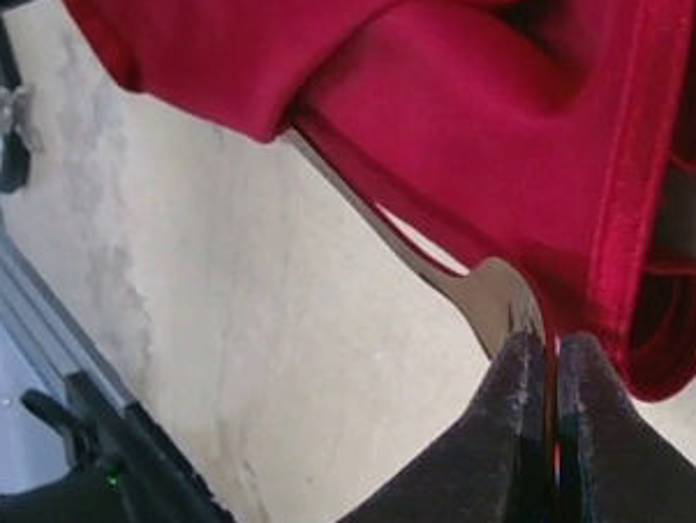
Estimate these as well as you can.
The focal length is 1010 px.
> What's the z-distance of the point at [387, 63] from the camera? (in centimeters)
21.5cm
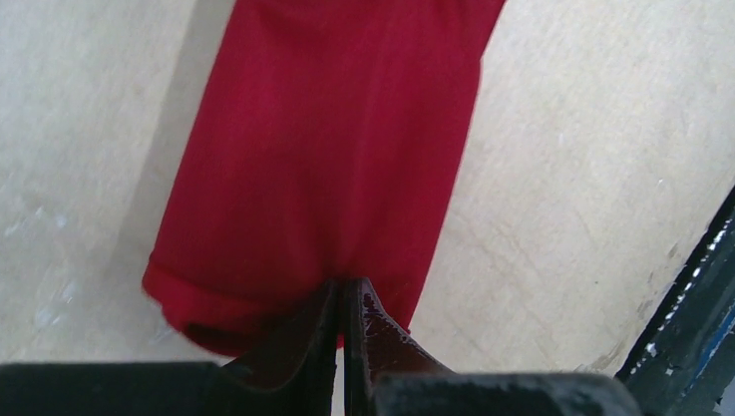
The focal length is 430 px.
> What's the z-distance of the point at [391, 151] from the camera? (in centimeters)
14.4cm
